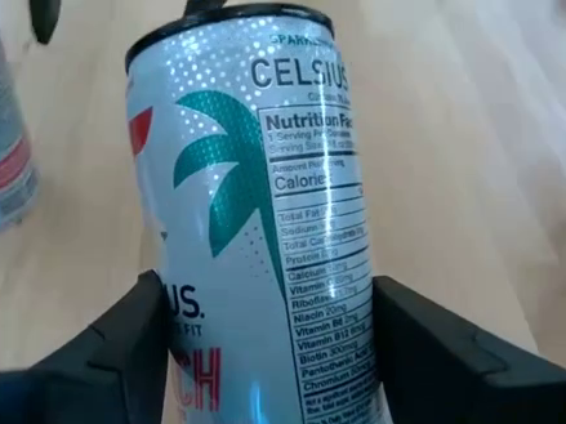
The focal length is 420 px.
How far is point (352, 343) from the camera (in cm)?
8.8
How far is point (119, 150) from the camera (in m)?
0.27
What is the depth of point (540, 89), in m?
0.41
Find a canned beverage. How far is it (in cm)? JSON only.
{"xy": [241, 128], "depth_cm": 8.3}
